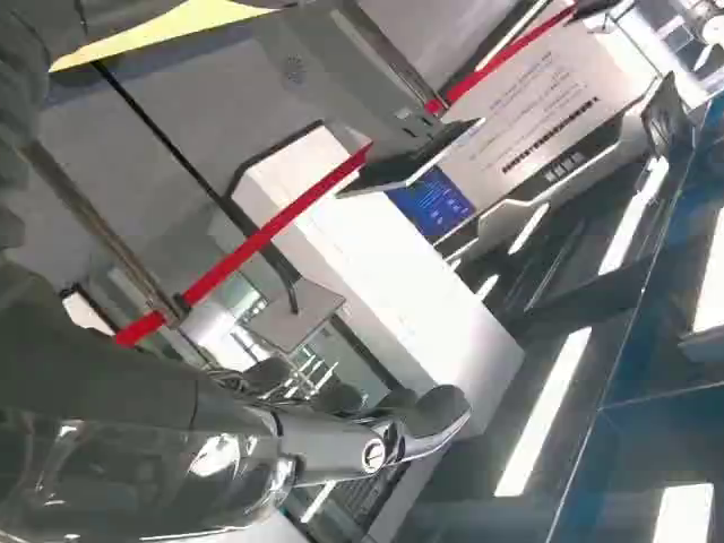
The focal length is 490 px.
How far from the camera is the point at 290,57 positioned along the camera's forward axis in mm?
1589

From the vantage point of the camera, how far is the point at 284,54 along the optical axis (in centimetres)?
159.3

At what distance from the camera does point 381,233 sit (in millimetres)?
4148

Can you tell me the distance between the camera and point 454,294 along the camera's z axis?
13.941ft

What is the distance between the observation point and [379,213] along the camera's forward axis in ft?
13.882

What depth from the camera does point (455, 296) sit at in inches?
167.34

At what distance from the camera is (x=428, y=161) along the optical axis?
146.0cm

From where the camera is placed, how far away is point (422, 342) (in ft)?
12.715

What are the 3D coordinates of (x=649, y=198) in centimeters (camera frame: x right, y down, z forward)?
(263.1, -66.8, 450.0)

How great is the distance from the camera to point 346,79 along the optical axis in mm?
1552
